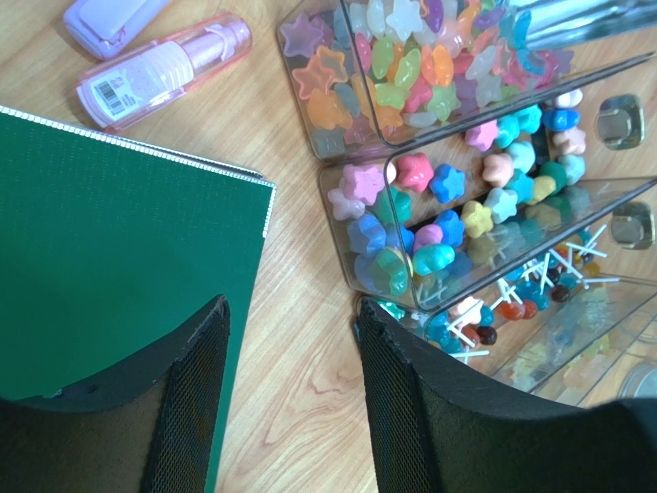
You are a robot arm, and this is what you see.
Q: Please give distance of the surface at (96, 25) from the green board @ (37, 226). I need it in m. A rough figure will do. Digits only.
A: 0.08
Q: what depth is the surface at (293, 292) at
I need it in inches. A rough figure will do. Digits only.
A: 10
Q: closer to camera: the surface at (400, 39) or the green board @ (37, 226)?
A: green board @ (37, 226)
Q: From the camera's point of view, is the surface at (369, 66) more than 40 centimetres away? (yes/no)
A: no
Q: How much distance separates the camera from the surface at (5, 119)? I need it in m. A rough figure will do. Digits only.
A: 0.15
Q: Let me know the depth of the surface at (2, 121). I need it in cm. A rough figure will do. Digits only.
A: 14
